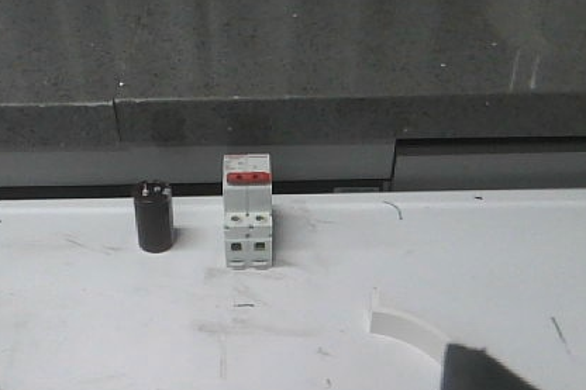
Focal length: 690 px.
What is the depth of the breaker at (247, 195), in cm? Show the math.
Real size ~ 8.3 cm
Edge pixels: (246, 155), (249, 266)
Size in pixels = sqrt((249 - 246)**2 + (266 - 155)**2) = 111 px
Depth = focal length * real size / size in pixels = 690 * 8.3 / 111 = 51.6 cm
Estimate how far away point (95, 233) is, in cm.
56.7
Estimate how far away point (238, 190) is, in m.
0.496
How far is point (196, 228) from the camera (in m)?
0.566
